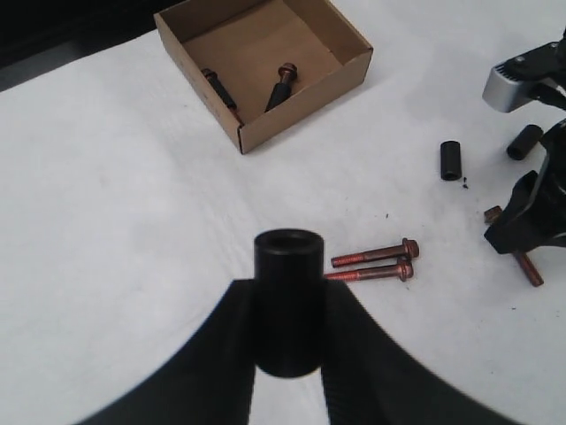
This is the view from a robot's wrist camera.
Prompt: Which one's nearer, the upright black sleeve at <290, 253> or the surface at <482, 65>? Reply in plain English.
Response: It looks like the upright black sleeve at <290, 253> is nearer.

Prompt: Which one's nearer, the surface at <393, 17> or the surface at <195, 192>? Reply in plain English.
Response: It looks like the surface at <195, 192> is nearer.

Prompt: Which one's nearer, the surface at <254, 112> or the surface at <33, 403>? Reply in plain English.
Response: It looks like the surface at <33, 403> is nearer.

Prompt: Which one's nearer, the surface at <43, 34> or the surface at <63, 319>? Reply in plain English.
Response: It looks like the surface at <63, 319> is nearer.

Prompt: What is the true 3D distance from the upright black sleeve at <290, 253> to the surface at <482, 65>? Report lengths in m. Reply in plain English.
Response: About 0.421m.

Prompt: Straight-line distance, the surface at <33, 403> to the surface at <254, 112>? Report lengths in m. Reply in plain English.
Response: About 0.294m, straight-line.

